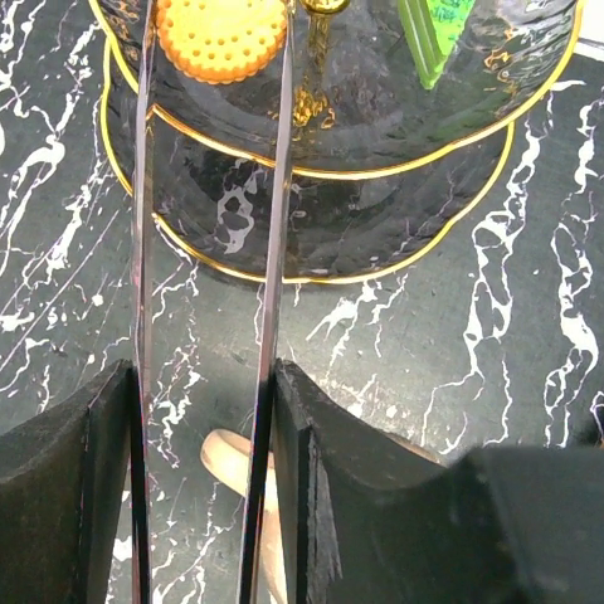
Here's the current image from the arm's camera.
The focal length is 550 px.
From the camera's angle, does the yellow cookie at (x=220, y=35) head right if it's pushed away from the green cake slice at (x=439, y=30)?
no

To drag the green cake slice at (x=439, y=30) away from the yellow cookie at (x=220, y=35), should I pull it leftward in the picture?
no

